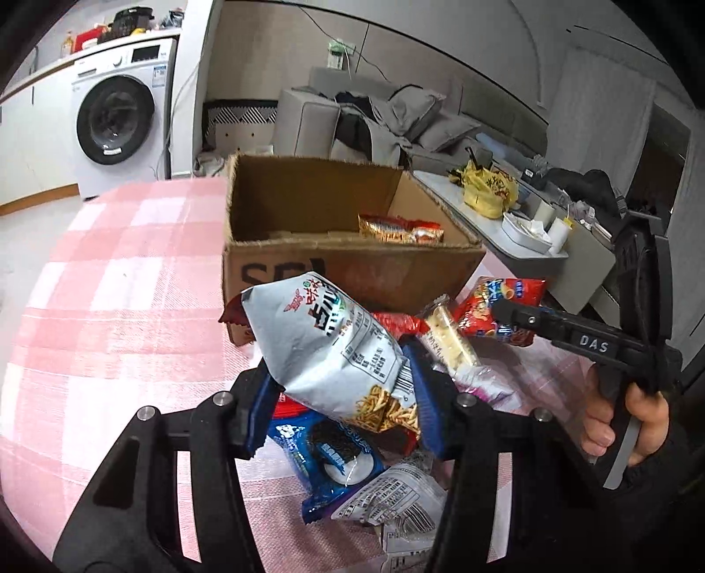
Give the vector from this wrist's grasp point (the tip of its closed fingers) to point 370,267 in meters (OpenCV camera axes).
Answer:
(0.017, -0.043, 0.062)

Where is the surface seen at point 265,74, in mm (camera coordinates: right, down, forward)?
(-611, -1524, 1526)

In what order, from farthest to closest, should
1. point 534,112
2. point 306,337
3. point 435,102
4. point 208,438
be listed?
point 534,112, point 435,102, point 306,337, point 208,438

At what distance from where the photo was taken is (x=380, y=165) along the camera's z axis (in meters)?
0.33

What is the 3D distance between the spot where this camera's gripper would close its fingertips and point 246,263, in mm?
80

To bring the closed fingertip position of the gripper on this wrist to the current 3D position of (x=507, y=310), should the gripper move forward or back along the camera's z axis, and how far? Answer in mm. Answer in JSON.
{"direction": "forward", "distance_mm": 47}

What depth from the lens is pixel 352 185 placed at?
34.0 centimetres

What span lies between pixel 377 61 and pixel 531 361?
241.0cm

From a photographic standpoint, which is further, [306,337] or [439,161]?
[439,161]

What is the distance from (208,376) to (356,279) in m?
0.14

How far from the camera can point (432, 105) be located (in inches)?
60.89

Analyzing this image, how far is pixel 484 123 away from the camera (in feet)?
8.06

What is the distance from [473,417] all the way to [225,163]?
6.313 ft

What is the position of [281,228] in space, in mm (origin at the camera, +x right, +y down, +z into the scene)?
(-86, -67, 345)

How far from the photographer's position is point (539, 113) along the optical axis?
2.63m

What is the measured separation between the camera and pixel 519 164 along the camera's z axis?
212.9cm

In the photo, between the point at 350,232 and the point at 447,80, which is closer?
the point at 350,232

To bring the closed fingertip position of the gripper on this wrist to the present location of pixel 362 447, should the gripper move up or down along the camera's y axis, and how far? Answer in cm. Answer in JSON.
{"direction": "down", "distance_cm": 7.5}

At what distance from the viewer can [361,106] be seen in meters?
1.50

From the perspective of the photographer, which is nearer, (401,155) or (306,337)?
(306,337)

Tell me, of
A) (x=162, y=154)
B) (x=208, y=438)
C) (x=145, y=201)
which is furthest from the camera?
(x=162, y=154)

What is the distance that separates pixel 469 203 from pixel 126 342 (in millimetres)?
1058

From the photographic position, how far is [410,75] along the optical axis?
188.8cm

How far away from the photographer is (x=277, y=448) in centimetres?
15.6

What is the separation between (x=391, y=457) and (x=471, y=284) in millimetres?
269

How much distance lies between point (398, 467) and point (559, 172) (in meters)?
2.65

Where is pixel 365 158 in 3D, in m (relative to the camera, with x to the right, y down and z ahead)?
(0.098, -0.669, 1.399)
